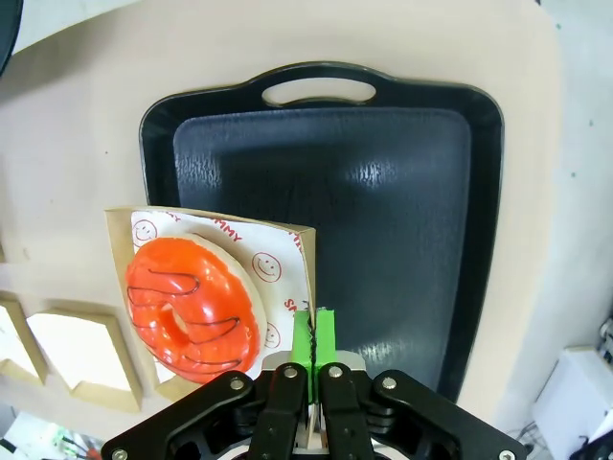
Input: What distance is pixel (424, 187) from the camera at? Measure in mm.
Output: 277 mm
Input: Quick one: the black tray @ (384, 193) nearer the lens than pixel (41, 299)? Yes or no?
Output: yes
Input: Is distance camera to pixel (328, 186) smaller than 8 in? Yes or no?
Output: no
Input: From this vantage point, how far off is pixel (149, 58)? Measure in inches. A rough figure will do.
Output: 10 in
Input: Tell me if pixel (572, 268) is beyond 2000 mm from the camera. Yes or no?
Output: no
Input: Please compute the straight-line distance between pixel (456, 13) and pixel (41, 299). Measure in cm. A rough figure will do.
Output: 55 cm
